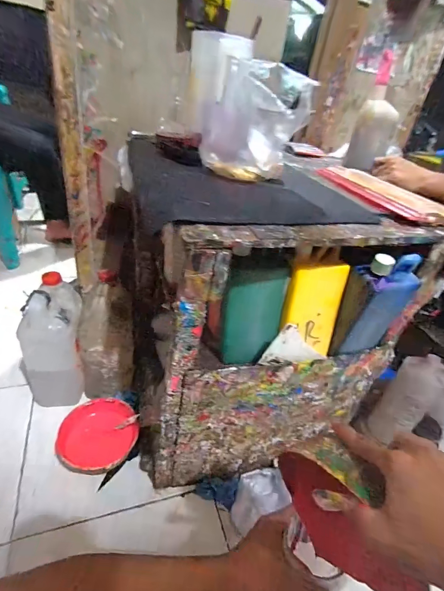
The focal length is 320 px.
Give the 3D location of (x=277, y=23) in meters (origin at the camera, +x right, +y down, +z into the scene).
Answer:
(0.143, -0.702, 0.858)

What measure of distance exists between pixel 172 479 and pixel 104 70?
38.03 inches

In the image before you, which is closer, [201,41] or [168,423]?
[168,423]

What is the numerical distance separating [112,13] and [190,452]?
0.968 meters

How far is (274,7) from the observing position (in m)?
0.837

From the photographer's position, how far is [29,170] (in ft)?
5.176

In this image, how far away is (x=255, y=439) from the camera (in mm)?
659

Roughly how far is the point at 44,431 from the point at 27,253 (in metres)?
0.998

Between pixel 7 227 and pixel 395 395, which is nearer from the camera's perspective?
pixel 395 395

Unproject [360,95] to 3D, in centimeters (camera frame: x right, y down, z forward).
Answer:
(44.5, -64.5, 106.7)

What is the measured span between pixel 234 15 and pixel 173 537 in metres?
1.221

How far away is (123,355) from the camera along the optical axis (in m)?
0.836

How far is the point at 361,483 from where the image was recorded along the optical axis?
0.293 m

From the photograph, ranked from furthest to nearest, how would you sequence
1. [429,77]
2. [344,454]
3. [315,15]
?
1. [429,77]
2. [315,15]
3. [344,454]

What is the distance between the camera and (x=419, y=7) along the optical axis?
3.078 feet

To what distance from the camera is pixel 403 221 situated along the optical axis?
517 millimetres

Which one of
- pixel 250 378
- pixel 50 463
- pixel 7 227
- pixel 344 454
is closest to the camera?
pixel 344 454

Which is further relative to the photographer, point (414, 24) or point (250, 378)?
point (414, 24)

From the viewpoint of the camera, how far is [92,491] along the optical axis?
698mm

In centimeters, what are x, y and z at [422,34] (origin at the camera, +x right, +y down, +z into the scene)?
(60.2, -78.3, 100.1)

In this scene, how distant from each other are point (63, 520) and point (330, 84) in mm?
1356

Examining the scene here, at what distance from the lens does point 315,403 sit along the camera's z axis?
63.9cm

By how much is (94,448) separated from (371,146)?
99.8 centimetres
